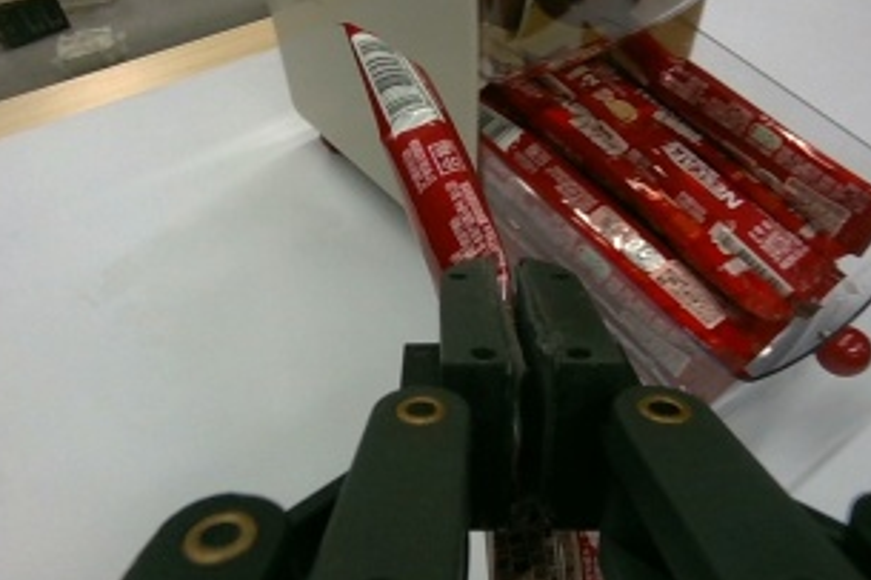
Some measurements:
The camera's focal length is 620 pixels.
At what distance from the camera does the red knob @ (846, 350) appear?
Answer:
~203 mm
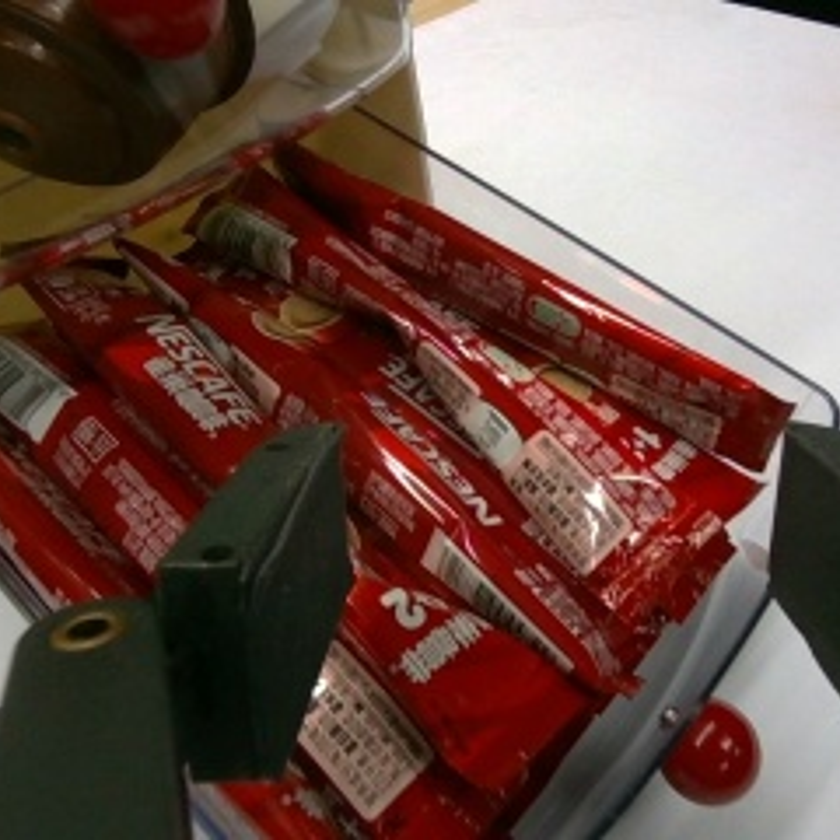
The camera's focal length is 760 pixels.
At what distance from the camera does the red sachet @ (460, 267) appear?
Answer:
~173 mm
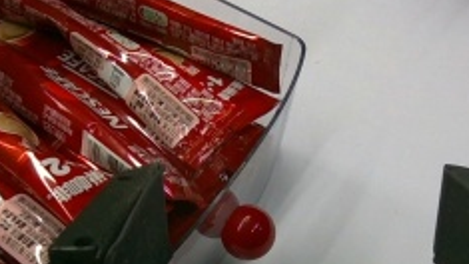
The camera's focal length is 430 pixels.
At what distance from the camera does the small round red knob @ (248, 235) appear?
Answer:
~132 mm
